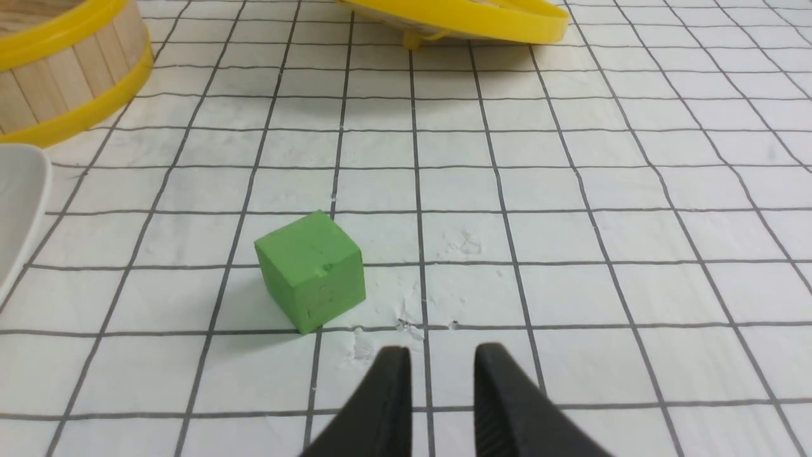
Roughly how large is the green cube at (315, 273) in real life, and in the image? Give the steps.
Real size ≈ 4.7 cm
Endpoints: (287, 225), (340, 314)
Size in the image = √((340 - 287)² + (314 - 225)²) = 104 px
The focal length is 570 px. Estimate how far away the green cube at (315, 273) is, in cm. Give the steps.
Depth = focal length × real size / size in the image = 570 × 4.7 / 104 = 25.8 cm
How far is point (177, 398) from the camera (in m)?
0.238
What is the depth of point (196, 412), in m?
0.233
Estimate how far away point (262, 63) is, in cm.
44.6
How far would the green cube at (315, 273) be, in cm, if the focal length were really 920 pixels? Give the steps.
Depth = focal length × real size / size in the image = 920 × 4.7 / 104 = 41.6 cm
